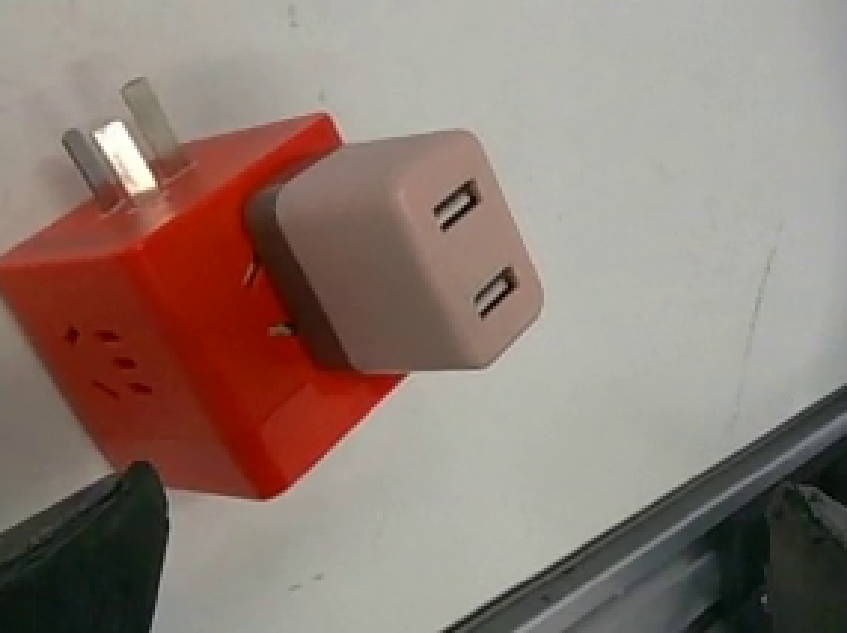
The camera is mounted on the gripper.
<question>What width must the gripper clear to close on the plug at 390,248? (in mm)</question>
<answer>47 millimeters</answer>
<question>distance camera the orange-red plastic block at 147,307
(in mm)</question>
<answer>213 millimeters</answer>
